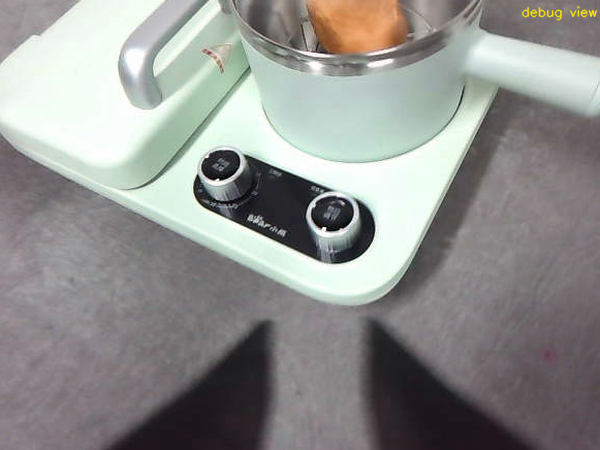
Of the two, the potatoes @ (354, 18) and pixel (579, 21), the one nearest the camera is the potatoes @ (354, 18).
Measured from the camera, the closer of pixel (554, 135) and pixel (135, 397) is pixel (135, 397).
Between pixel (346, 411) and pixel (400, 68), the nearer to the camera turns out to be pixel (400, 68).
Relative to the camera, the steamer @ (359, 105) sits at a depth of 27.4 cm.
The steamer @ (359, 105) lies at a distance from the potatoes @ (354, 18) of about 5.3 cm.
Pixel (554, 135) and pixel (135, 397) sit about 37.5 cm from each other.
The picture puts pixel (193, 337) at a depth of 33.5 cm.
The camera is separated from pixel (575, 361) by 28.9 cm.
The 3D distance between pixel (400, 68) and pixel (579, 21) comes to 30.1 cm.
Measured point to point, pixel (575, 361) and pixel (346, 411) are 14.8 cm apart.
